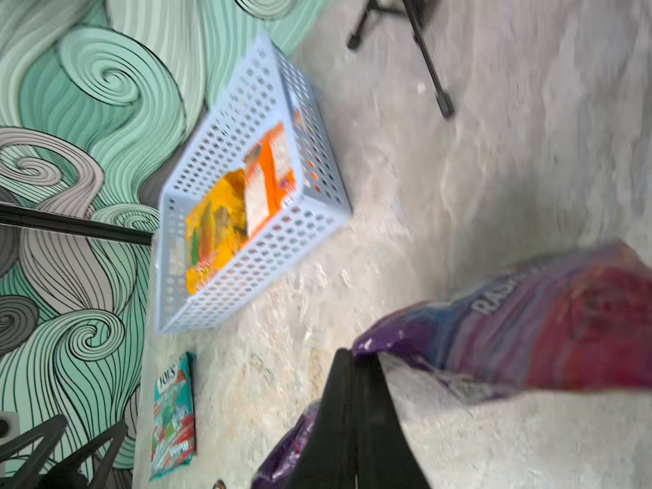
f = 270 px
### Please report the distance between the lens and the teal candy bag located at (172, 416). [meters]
0.470 meters.

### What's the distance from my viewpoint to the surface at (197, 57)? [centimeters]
47.0 centimeters.

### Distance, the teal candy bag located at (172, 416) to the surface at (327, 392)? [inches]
20.4 inches.

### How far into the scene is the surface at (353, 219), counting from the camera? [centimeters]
30.2 centimeters.

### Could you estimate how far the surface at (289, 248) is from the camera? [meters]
0.317 meters.

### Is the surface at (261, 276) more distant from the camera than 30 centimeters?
Yep.

